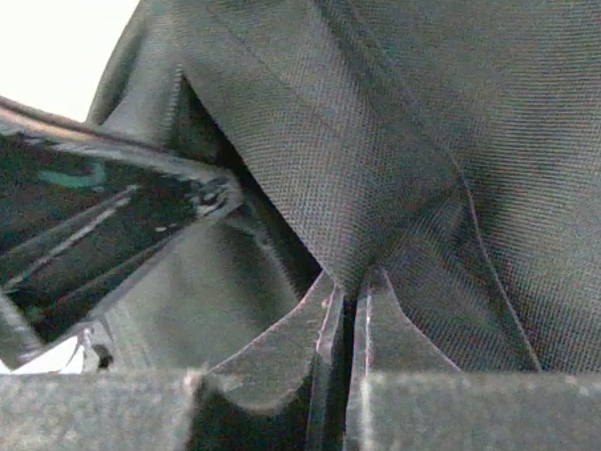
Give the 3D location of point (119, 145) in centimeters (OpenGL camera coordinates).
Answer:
(-5.1, 2.3, -17.3)

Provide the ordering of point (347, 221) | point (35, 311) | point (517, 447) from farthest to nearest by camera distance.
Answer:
point (35, 311)
point (347, 221)
point (517, 447)

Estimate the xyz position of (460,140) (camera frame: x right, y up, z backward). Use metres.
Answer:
(0.047, 0.025, -0.163)

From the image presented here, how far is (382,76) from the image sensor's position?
0.550ft

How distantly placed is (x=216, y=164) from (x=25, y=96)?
0.439 meters

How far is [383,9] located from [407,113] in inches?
1.59

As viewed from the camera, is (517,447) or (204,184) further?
(204,184)

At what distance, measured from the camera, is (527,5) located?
0.152m

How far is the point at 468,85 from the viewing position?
0.162 metres

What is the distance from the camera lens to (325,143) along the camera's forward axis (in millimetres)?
154

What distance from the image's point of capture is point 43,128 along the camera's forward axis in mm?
157

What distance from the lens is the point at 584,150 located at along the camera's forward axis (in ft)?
0.468

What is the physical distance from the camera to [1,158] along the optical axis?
156 millimetres

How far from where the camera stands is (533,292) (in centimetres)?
14.9

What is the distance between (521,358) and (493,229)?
3.6 centimetres

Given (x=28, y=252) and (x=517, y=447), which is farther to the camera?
(x=28, y=252)

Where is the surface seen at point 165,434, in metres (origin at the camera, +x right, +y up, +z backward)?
(-0.007, -0.011, -0.033)

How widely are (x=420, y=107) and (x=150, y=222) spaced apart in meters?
0.091

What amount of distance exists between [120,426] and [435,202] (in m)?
0.134

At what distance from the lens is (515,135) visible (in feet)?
0.505

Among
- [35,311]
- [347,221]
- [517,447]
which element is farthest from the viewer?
[35,311]

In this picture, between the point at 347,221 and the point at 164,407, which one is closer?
the point at 164,407
